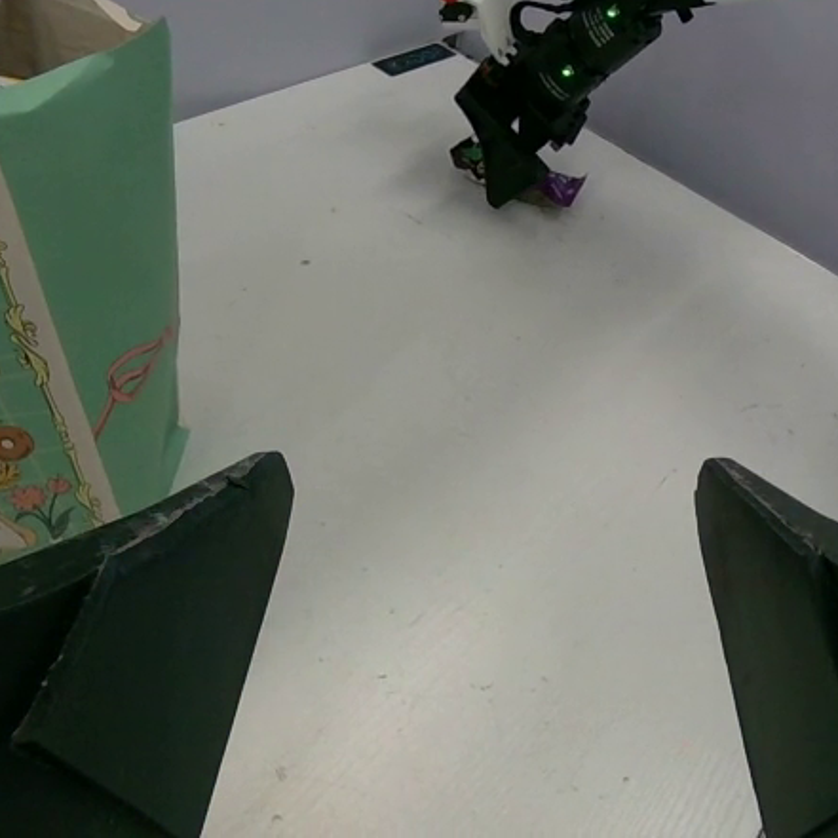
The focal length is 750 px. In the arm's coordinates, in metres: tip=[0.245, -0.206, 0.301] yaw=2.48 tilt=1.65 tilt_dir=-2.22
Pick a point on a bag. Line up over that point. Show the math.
Bag: pixel (50, 285)
Going straight down, the gripper lands at: (383, 833)
Error right in the image ≈ -0.155 m
Error up in the image ≈ 0.128 m
Image right, in the arm's axes = (cos(yaw), sin(yaw)) = (cos(2.48), sin(2.48)) = (-0.789, 0.614)
Image up, in the arm's axes = (-sin(yaw), cos(yaw)) = (-0.614, -0.789)
Move = error right × image right + error up × image up = -0.155 × (-0.789, 0.614) + 0.128 × (-0.614, -0.789) = (0.044, -0.196) m
Target = tip + move = (0.245, -0.206) + (0.044, -0.196) = (0.289, -0.402) m
Distance to move = √(0.044² + (-0.196)²) = 0.201 m
Lined up to begin with (within 0.02 m)? 0.201 ≥ 0.02, so no
